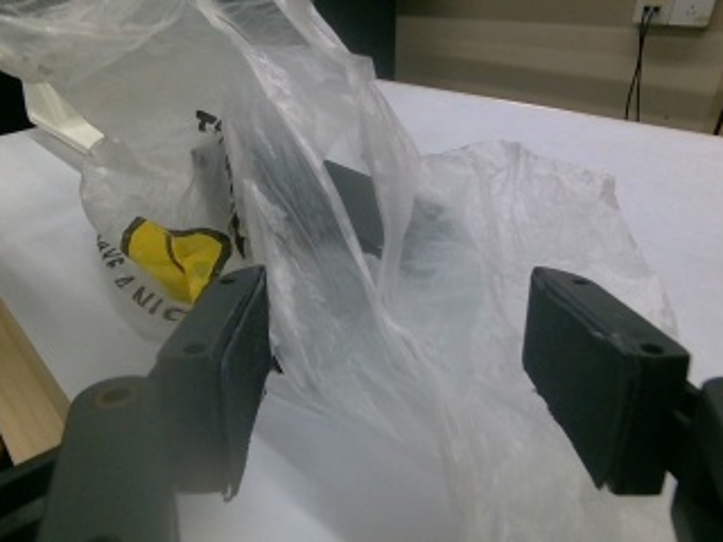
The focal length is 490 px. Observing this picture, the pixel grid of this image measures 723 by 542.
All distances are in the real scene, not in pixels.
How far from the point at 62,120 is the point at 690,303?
648 mm

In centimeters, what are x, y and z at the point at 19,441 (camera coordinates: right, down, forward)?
(-15.6, 7.8, 21.9)

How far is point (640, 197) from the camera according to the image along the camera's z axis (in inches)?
13.60

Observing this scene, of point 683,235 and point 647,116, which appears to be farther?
point 647,116

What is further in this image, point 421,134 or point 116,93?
point 421,134

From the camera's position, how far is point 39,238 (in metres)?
0.35

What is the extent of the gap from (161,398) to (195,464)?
1.1cm

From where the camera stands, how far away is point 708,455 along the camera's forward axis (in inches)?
2.38

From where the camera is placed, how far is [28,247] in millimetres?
344

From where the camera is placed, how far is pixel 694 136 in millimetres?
429

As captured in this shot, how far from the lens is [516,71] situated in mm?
1578

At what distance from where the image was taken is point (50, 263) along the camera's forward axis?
32.4cm

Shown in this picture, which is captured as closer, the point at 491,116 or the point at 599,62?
the point at 491,116

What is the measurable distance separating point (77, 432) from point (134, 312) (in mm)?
237

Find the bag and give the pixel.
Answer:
(328, 226)

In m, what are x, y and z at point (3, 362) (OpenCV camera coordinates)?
(-0.195, 0.050, 0.263)

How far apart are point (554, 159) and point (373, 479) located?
0.32 m

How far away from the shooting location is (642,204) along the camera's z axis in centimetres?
33.7
